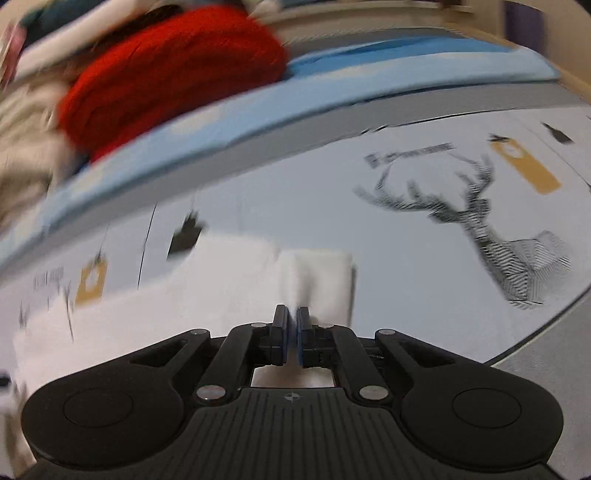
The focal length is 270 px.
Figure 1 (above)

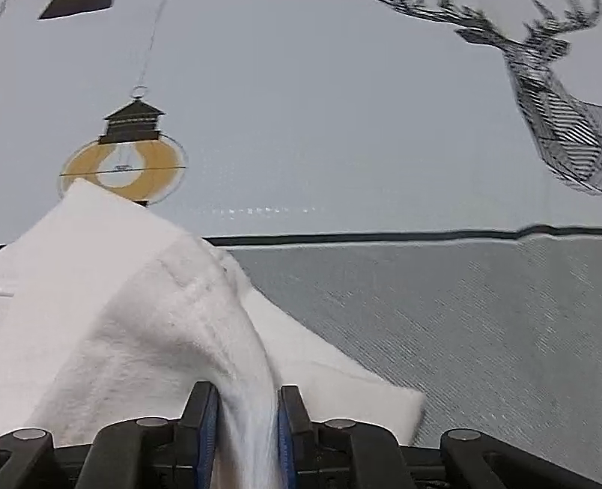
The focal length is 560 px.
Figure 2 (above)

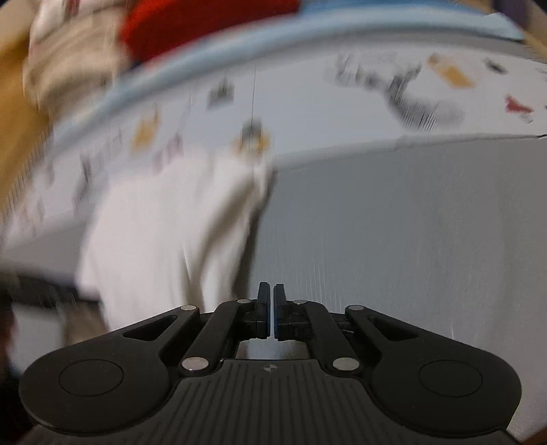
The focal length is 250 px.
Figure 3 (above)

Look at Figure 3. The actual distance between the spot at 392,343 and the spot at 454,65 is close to 55.7 centimeters.
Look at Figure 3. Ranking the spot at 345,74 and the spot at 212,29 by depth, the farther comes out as the spot at 212,29.
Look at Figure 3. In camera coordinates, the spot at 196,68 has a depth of 54.7 centimeters.
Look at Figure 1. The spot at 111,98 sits 45.7 centimeters from the camera.
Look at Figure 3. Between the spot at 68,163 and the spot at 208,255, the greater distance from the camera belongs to the spot at 68,163.
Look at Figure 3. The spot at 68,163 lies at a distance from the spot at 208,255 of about 59.7 centimeters.
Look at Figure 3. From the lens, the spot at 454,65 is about 33.0 centimeters away.
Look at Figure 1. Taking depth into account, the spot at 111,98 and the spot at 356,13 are 96.6 centimeters apart.
